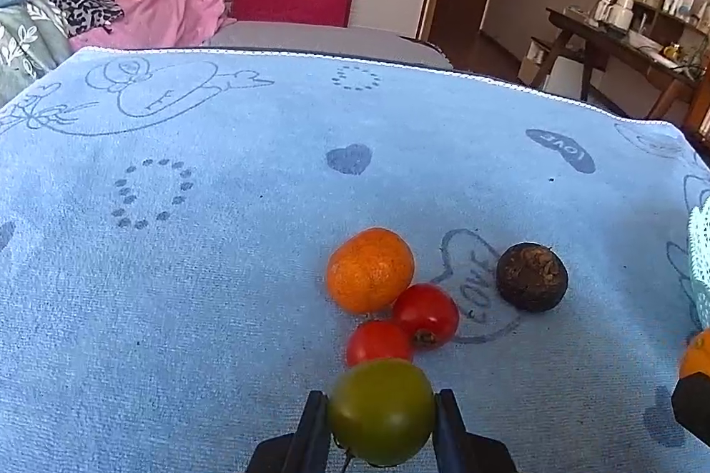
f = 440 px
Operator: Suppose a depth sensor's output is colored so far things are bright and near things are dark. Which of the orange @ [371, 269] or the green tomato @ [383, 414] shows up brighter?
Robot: the orange
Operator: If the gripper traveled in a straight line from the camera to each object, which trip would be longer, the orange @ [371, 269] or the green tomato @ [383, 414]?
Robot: the orange
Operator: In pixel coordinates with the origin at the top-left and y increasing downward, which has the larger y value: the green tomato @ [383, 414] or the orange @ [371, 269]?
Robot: the green tomato
